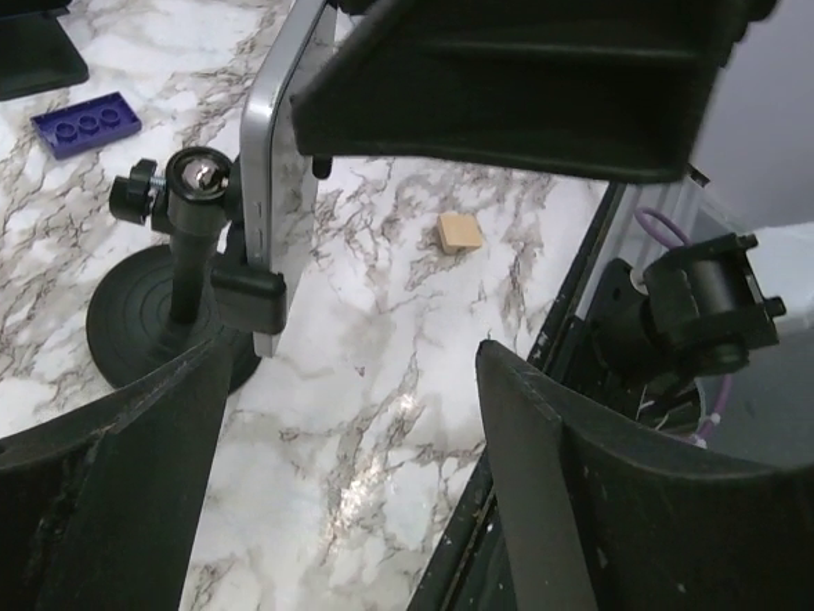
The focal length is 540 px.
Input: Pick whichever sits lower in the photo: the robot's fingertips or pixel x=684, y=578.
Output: pixel x=684, y=578
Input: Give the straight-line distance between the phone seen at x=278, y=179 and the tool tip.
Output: roughly 53 millimetres
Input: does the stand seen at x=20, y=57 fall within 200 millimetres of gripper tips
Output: no
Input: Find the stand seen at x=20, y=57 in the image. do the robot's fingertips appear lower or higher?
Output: lower
